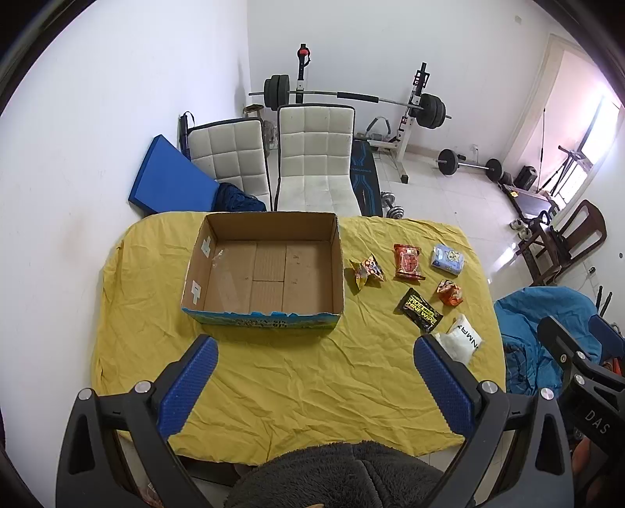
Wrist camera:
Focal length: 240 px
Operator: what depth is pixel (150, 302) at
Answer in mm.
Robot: 522 millimetres
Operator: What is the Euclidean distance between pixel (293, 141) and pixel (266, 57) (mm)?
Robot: 1156 millimetres
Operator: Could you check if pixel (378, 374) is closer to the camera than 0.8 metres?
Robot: Yes
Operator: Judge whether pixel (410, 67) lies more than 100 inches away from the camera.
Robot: No
